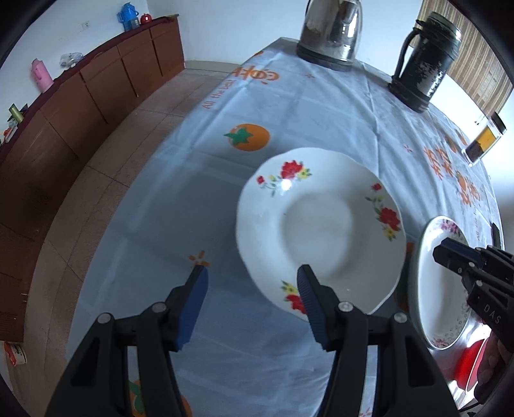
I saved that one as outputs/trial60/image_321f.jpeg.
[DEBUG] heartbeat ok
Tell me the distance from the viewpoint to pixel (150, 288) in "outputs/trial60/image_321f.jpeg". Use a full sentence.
Pixel (150, 288) in "outputs/trial60/image_321f.jpeg" sits 0.165 metres from the camera.
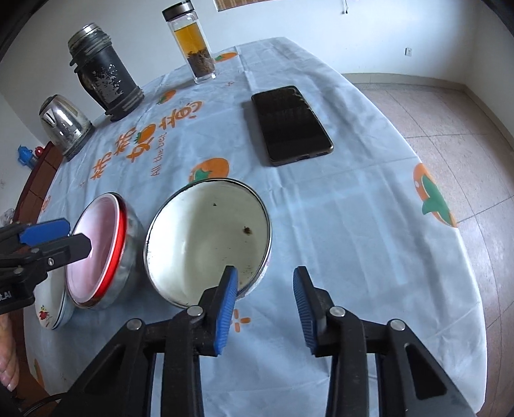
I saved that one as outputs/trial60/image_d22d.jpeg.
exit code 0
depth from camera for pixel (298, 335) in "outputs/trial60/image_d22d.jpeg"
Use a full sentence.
Pixel (298, 335) in "outputs/trial60/image_d22d.jpeg" sits 0.137 metres from the camera.
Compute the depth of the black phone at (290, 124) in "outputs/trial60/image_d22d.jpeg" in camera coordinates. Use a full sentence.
The estimated depth of the black phone at (290, 124) in "outputs/trial60/image_d22d.jpeg" from the camera is 0.245 metres.
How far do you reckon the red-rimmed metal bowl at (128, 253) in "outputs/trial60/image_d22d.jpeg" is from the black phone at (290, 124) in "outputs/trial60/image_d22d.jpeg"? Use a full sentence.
The direct distance between the red-rimmed metal bowl at (128, 253) in "outputs/trial60/image_d22d.jpeg" and the black phone at (290, 124) in "outputs/trial60/image_d22d.jpeg" works out to 0.233 metres.
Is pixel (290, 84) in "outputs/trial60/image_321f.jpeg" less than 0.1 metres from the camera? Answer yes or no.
no
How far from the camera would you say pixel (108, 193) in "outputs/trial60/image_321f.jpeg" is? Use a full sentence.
Pixel (108, 193) in "outputs/trial60/image_321f.jpeg" appears at a camera distance of 1.094 metres.
